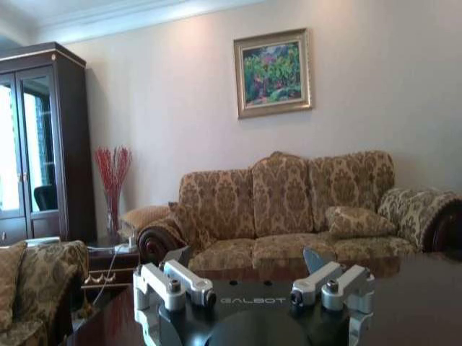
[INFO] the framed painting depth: 2.47 m
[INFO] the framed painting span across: 0.76 m
